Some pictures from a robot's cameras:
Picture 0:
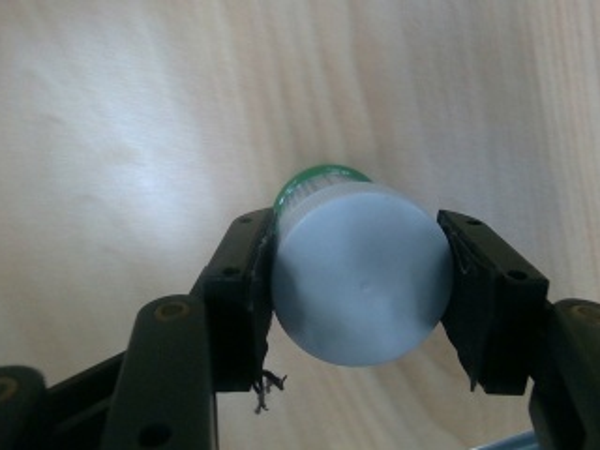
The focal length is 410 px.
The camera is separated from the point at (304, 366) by 7.0 in.
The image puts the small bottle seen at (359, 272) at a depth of 3.4 in.
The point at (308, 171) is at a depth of 6.0 in.
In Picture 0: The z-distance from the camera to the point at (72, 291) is 6.3 in.
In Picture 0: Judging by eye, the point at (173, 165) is 5.9 in from the camera.
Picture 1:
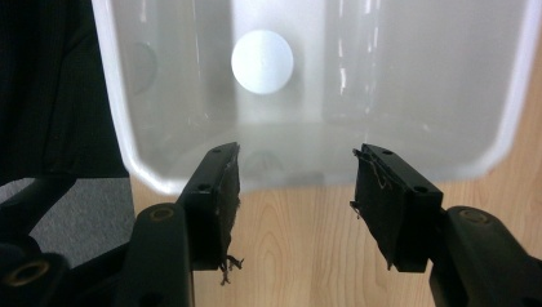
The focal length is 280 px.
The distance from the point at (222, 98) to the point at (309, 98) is 2.9 in.
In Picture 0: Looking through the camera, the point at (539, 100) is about 6.0 in away.
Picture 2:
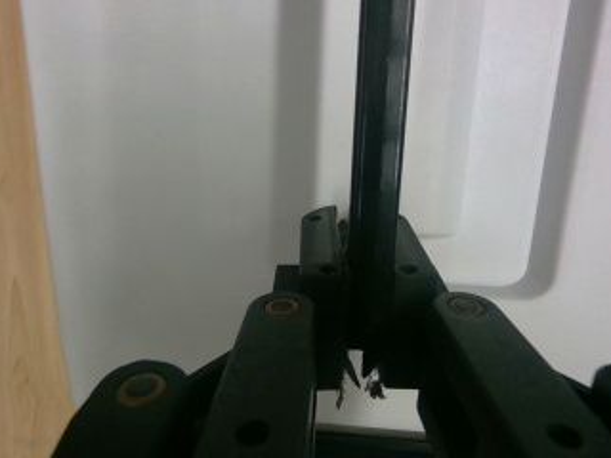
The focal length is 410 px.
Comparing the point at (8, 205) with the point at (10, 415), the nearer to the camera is the point at (8, 205).
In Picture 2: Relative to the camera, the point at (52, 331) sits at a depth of 13.6 in.
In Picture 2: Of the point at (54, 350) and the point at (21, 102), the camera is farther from the point at (54, 350).
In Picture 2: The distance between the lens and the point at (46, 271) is 13.1 in.
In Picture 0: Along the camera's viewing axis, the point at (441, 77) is 5.8 in out.
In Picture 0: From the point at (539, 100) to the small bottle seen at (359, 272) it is 4.6 in.
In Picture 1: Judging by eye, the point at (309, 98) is 9.4 in from the camera.
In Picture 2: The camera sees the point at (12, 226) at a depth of 12.7 in.
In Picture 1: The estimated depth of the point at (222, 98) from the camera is 9.2 in.
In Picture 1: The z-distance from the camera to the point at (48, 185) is 17.0 in.
